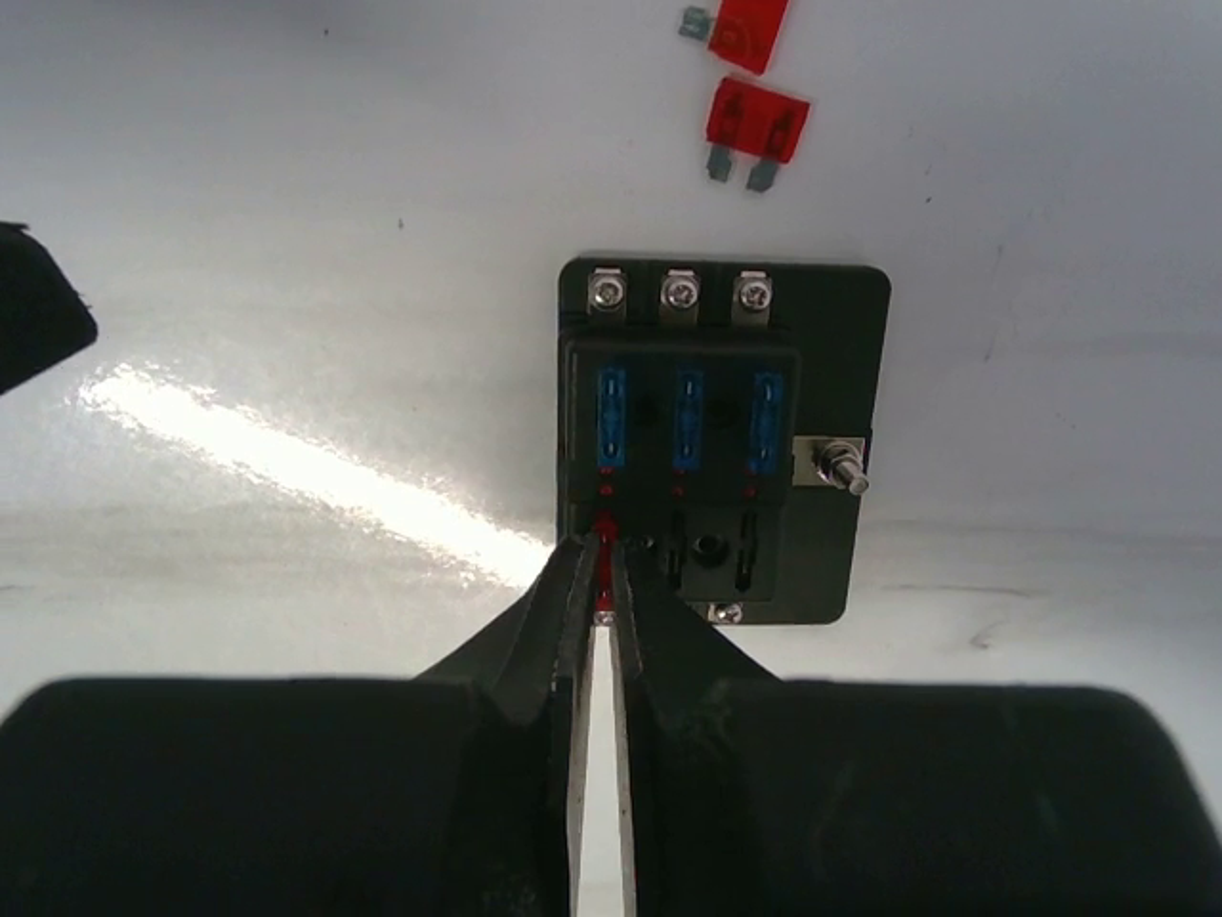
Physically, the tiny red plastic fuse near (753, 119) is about 18 mm in length.
